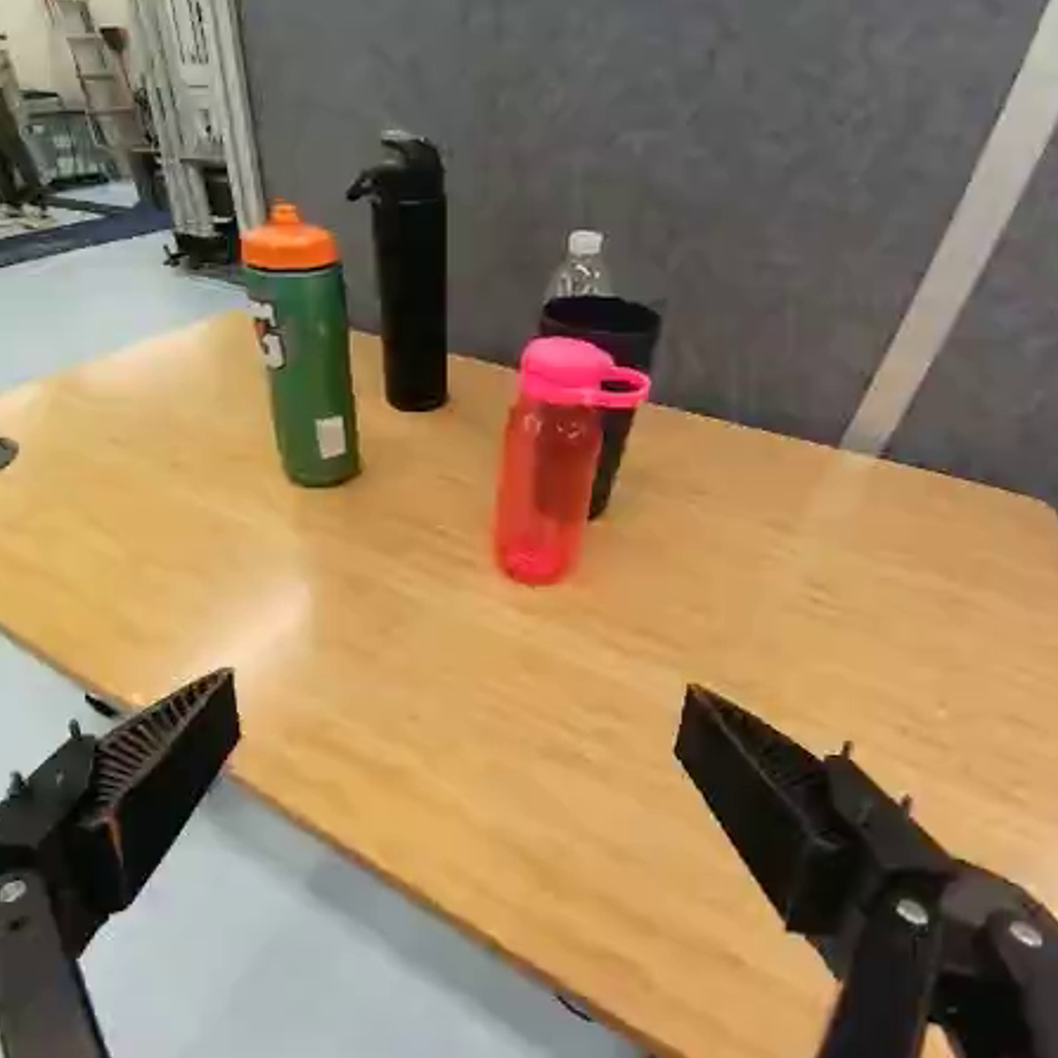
What's the green bottle at column 304, row 365's width?
(A) 2.8 inches (B) 17.0 inches (C) 5.1 inches (D) 9.3 inches
A
Which is the more distant of the red bottle at column 547, row 474 and the tabletop at column 55, row 469?
(A) the red bottle (B) the tabletop
B
Which is the more faraway one, the tall black bottle at column 410, row 282 or the green bottle at column 304, row 365?
(A) the green bottle (B) the tall black bottle
B
